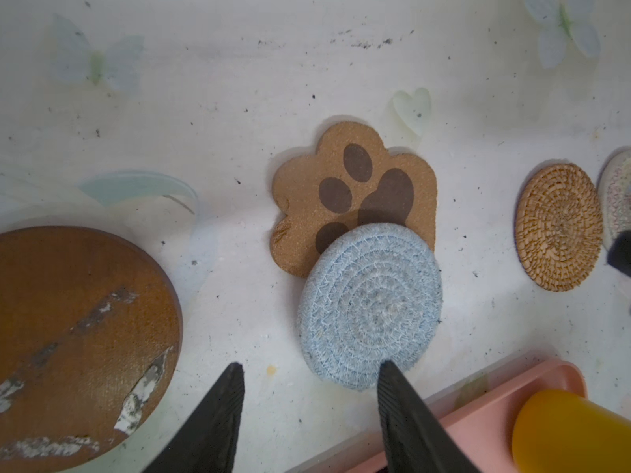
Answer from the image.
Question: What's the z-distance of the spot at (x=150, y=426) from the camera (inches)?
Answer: 5.9 in

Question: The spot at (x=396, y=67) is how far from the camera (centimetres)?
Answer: 18.9 cm

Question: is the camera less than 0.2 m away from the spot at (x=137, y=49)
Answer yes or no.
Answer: Yes

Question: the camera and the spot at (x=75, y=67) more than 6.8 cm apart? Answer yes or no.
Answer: Yes

